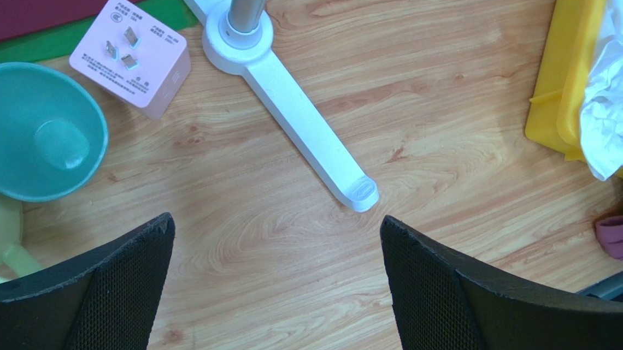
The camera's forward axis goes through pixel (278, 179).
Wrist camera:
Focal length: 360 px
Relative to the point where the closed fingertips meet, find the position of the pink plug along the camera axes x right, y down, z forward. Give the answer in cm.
(-10.1, -10.7, 9.5)

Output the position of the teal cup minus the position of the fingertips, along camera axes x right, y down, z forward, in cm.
(-19.3, -5.9, 12.1)

